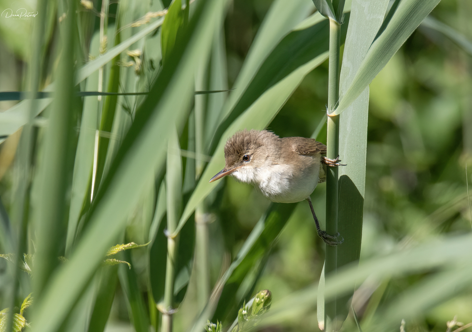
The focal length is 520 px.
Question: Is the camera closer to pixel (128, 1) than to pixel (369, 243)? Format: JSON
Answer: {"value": true}

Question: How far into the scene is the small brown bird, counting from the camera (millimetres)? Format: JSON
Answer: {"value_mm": 223}

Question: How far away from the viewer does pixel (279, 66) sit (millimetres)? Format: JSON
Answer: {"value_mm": 206}

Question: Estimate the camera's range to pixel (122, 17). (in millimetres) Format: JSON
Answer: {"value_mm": 207}

